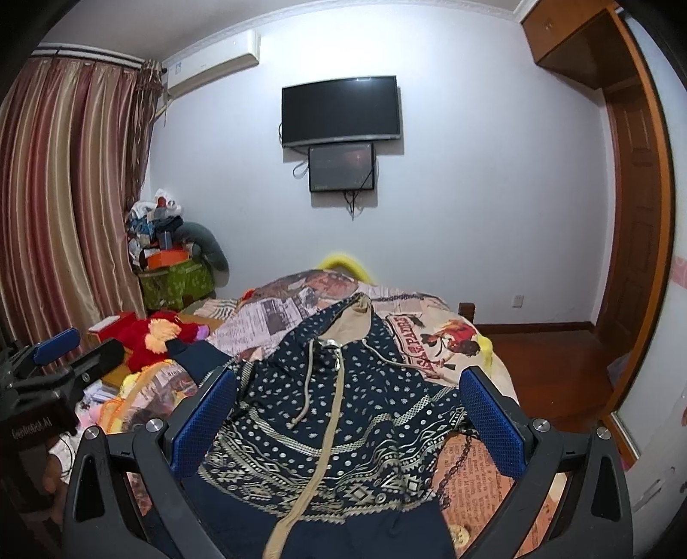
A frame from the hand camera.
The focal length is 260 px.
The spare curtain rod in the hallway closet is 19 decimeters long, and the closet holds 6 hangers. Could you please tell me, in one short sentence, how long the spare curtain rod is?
The spare curtain rod is 19 decimeters long.
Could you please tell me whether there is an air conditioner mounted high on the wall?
Yes, there is.
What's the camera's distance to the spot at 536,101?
1094 mm.
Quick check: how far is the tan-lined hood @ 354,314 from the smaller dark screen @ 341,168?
1089 mm.
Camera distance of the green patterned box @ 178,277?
1493 mm.
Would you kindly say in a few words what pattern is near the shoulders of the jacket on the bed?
Light dots on dark blue
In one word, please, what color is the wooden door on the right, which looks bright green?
Brown
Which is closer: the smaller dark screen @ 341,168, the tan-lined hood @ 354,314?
The tan-lined hood.
